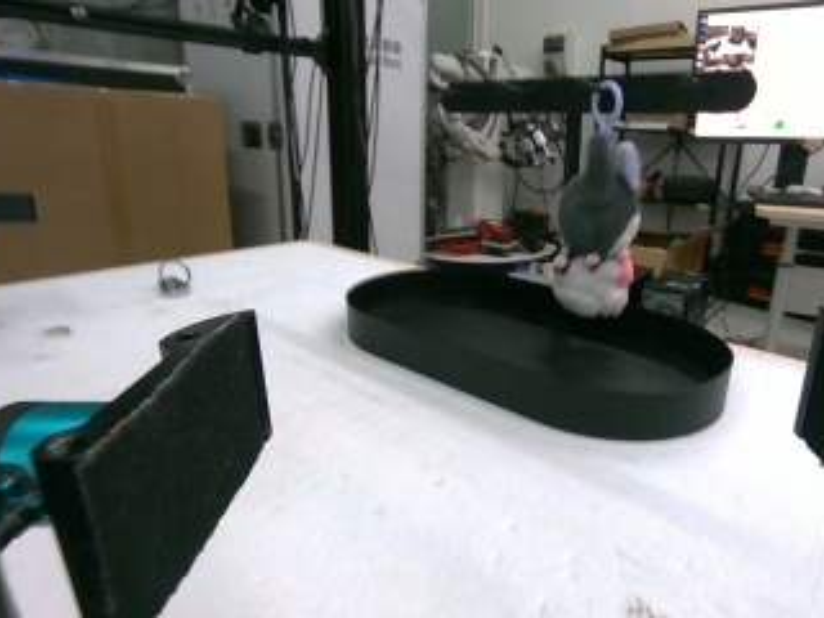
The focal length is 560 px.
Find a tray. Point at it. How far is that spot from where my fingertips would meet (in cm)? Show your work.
Where the fingertips would meet: pixel (515, 341), depth ≈ 11.2 cm
Tray: pixel (629, 361), depth ≈ 40.2 cm
Forward = object depth − fingertip depth = 40.2 − 11.2 = 29.0 cm
Right of the fingertips ≈ 10.5 cm
Down from the fingertips ≈ 3.2 cm
Straight-line distance = √(forward² + right² + down²) = √(29.0² + 10.5² + 3.2²) = 31.0 cm
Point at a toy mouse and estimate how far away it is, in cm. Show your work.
Location: (598, 207)
Opposite edges: (590, 316), (608, 124)
Size in the image = √((608 − 590)² + (316 − 124)²) = 193 px
True size ≈ 13.2 cm
Distance = focal length × true size ÷ size in the image = 560 × 13.2 ÷ 193 = 38.3 cm
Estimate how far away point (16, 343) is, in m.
0.402
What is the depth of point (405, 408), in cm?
32.9
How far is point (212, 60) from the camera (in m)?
2.180
